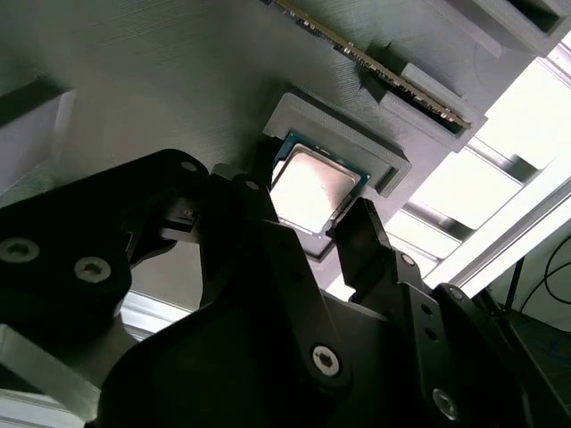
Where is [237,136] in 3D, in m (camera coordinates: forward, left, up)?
(0.142, 0.019, 0.030)

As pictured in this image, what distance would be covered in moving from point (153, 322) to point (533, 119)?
8.98 inches

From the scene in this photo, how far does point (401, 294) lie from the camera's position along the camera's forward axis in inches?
3.85

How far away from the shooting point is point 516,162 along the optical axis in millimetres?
160

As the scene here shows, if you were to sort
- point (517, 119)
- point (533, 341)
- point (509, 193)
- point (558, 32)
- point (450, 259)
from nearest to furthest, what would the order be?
1. point (558, 32)
2. point (517, 119)
3. point (509, 193)
4. point (450, 259)
5. point (533, 341)

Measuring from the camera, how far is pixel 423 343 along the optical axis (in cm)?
7.9

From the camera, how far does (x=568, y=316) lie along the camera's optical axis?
1.326 meters

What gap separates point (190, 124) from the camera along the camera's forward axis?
0.139m

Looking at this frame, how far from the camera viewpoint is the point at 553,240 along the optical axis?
1.102 metres

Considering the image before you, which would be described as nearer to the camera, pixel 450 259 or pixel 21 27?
pixel 21 27

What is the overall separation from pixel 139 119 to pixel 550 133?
17.3 cm

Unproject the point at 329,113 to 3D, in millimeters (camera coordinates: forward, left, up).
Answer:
(127, -16, 35)

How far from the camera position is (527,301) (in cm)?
127.8

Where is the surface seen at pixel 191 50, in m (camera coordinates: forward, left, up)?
(0.123, 0.033, 0.057)

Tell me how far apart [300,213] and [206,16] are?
8.0cm

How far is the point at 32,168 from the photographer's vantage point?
0.132m

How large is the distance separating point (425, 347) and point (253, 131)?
3.88 inches

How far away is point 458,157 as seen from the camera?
6.19 inches

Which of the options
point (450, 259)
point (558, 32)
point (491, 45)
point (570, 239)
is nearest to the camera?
point (558, 32)

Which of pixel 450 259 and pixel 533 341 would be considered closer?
pixel 450 259

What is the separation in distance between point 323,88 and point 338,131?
0.058 ft

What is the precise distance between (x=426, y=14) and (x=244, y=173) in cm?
8.2

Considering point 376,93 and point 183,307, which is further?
point 183,307
